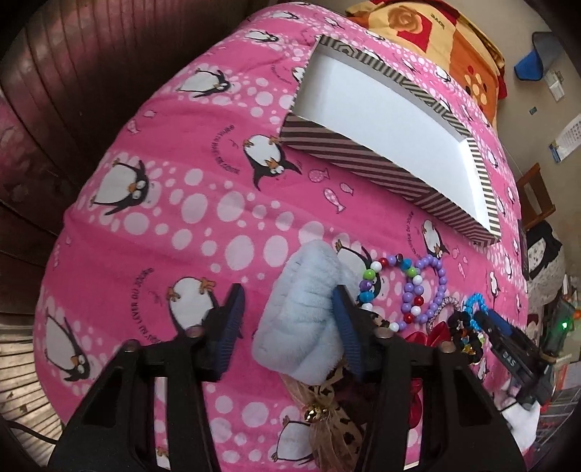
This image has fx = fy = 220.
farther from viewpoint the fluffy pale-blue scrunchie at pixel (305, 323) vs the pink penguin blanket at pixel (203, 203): the pink penguin blanket
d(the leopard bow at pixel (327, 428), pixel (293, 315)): 9 cm
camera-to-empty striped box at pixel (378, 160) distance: 16 cm
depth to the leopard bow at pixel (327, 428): 11 cm
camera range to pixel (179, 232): 13 cm
